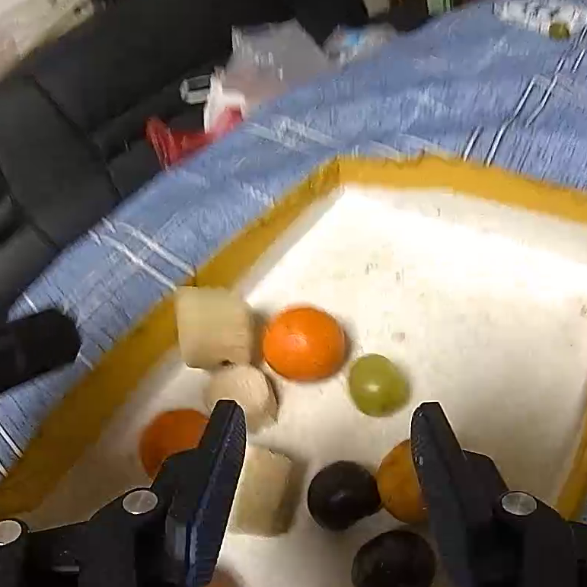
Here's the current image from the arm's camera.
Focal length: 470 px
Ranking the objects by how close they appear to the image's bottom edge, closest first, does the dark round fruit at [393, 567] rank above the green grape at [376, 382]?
Yes.
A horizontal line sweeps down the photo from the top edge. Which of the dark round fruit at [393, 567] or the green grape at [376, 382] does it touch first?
The green grape.
